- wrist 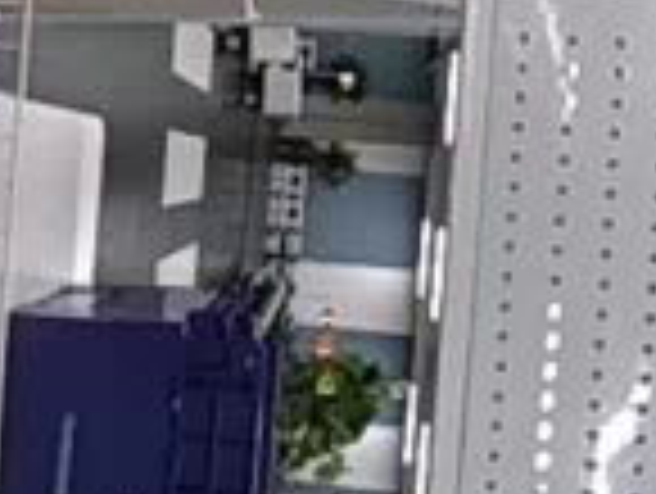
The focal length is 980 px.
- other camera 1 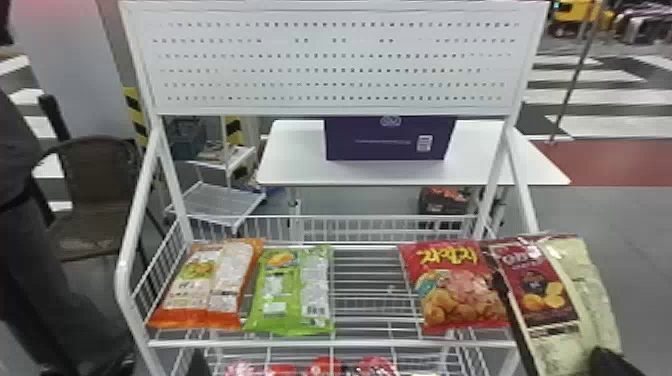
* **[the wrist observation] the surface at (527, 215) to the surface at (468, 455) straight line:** 137 mm
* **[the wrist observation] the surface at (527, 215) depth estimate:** 563 mm
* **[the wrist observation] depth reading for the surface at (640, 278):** 565 mm
